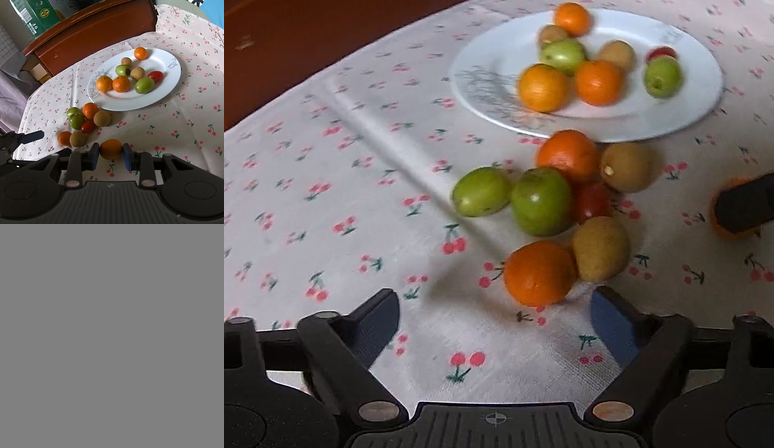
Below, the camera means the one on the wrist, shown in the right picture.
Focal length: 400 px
depth offset the spot at pixel x=462, y=34 relative to the spot at pixel x=373, y=269 - 0.16 meters.
the white plate at x=683, y=106 distance from lens - 0.23 meters.
lens-to-held orange at x=717, y=218 distance - 0.16 meters.
distance from camera to the spot at pixel x=301, y=141 - 0.28 meters.
the spot at pixel x=473, y=57 farther than the spot at pixel x=747, y=303 by - 0.15 meters.
the spot at pixel x=420, y=333 z-depth - 0.17 meters.
camera range to the spot at pixel x=461, y=388 - 0.15 meters.
